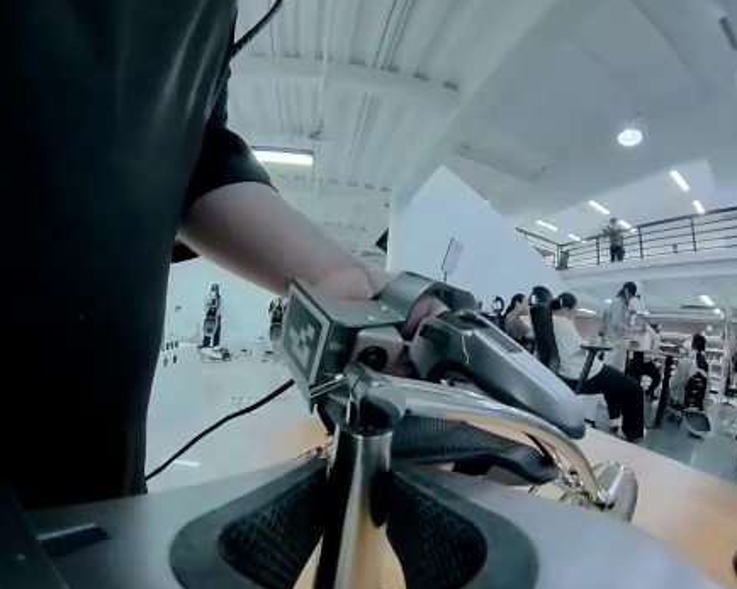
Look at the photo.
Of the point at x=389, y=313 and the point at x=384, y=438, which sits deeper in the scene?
Farther: the point at x=389, y=313
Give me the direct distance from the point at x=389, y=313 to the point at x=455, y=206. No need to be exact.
Estimated: 139 in.
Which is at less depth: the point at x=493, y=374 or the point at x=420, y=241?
The point at x=493, y=374 is in front.
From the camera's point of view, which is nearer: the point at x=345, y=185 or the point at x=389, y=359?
the point at x=389, y=359
